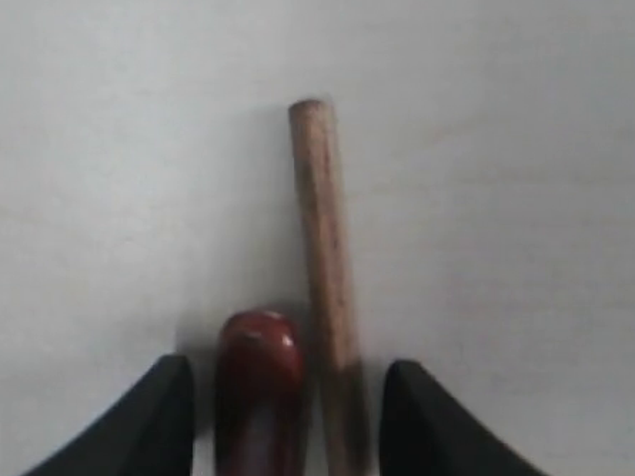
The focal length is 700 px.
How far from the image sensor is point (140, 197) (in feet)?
0.372

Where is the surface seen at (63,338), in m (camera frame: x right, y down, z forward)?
(-0.044, 0.017, 0.118)

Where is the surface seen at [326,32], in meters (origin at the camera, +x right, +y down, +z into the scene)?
(0.001, -0.031, 0.108)

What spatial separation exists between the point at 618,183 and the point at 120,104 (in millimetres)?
78

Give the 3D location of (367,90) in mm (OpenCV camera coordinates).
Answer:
(8, -23, 109)

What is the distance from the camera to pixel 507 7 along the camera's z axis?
0.350 feet

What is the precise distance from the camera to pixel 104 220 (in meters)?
0.114

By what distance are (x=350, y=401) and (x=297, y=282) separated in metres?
0.021

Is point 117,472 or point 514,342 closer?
point 117,472

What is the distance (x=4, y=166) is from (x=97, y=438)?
51 millimetres

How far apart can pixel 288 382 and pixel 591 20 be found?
0.071 m

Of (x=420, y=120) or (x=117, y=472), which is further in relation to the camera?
(x=420, y=120)

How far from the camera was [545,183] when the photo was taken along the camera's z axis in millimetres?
112

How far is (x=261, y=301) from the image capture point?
0.116 m

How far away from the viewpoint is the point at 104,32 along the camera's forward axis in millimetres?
108

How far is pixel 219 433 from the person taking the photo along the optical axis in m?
0.115

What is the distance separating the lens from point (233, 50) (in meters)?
0.108

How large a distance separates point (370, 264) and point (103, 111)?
0.162 ft

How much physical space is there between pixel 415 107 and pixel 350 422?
5.2 cm

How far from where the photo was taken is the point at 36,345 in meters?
0.119
